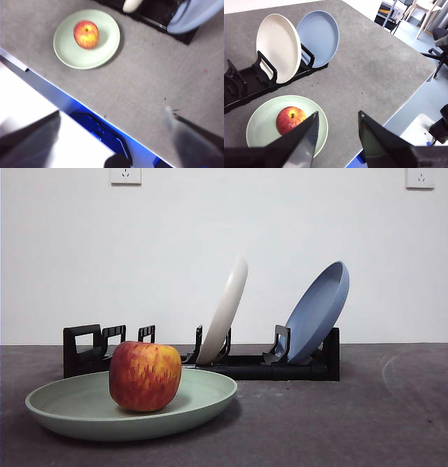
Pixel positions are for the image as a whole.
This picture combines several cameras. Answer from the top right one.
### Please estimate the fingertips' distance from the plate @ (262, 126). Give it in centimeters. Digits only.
35

